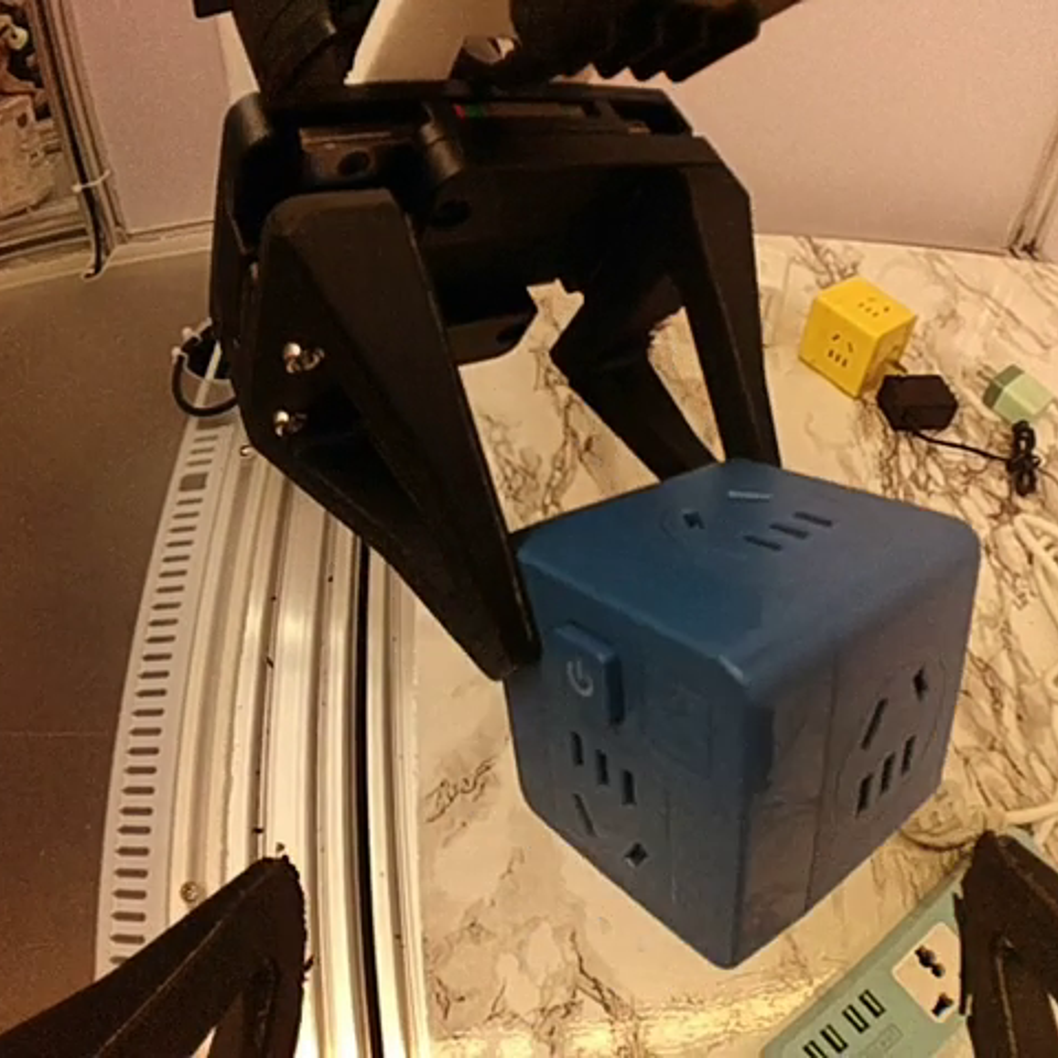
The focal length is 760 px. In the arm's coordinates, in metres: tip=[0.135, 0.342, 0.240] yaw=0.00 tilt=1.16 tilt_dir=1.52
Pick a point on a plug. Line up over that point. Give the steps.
Plug: at (732, 715)
Going straight down, the gripper lands at: (568, 1015)
Offset right in the image ≈ 0.010 m
Offset up in the image ≈ 0.016 m
Image right, in the arm's axes = (cos(yaw), sin(yaw)) = (cos(0.00), sin(0.00)) = (1.000, 0.000)
Image up, in the arm's axes = (-sin(yaw), cos(yaw)) = (0.000, 1.000)
Move = offset right * image right + offset up * image up = 0.010 * (1.000, 0.000) + 0.016 * (0.000, 1.000) = (0.010, 0.016) m
Target = tip + move = (0.135, 0.342) + (0.010, 0.016) = (0.145, 0.358) m
Distance to move = sqrt(0.010^2 + 0.016^2) = 0.019 m
Already lined up (within 0.02 m)? 0.019 < 0.02, so yes
